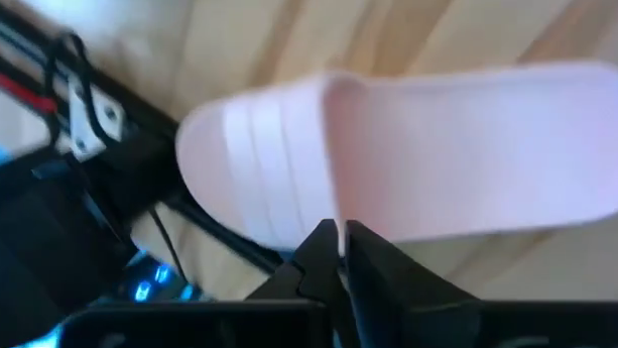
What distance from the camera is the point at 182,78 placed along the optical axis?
244mm

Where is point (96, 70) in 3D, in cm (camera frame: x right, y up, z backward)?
(-17.3, 8.5, -26.5)

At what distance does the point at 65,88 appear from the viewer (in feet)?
0.87

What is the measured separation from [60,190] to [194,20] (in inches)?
5.19

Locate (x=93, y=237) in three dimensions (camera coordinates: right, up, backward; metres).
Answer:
(-0.119, -0.035, -0.178)

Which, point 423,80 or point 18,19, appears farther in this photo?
point 18,19

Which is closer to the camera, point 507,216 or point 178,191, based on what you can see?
point 507,216

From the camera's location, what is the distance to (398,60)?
19.0 cm

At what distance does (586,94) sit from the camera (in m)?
0.17

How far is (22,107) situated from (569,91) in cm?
43.3

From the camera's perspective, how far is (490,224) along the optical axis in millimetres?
199

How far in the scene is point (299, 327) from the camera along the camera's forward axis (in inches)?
1.38

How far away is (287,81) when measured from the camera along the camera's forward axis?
0.22 m

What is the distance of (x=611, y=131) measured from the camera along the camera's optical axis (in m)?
0.17

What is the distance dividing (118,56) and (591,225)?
0.35 meters

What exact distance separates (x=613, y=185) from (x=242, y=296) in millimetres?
325

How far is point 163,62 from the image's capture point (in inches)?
9.54

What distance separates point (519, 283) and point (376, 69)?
0.612 ft

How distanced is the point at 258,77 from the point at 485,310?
0.21 m

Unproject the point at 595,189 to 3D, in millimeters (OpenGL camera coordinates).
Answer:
(163, -9, -183)

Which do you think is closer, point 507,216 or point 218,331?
point 218,331

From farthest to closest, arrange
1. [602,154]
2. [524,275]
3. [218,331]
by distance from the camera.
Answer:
1. [524,275]
2. [602,154]
3. [218,331]

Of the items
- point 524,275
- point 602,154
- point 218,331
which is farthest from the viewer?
point 524,275
